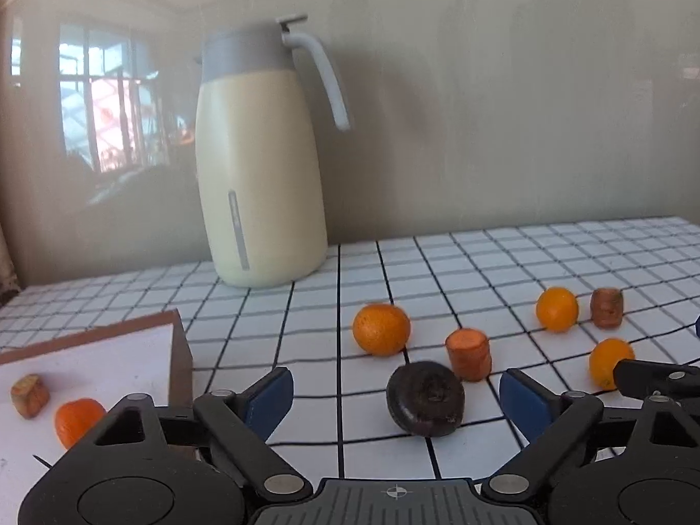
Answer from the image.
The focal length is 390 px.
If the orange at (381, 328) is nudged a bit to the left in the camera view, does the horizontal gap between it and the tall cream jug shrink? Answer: yes
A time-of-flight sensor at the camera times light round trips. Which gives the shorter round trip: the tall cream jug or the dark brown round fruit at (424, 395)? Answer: the dark brown round fruit
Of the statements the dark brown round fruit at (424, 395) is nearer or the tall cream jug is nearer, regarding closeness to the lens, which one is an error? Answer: the tall cream jug is nearer
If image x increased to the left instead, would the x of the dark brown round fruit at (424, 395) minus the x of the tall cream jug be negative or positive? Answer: negative
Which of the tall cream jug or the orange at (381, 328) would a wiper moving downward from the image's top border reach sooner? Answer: the tall cream jug
